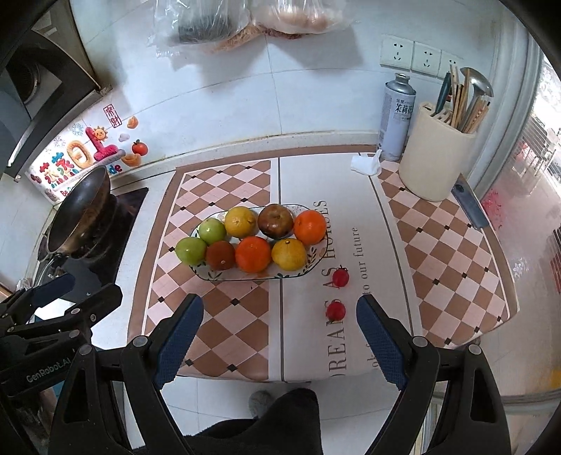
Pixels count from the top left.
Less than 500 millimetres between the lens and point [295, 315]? yes
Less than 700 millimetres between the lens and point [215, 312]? yes
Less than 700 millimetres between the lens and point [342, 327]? yes
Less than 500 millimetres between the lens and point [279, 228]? yes
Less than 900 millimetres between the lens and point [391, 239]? yes
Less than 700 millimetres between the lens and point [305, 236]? yes
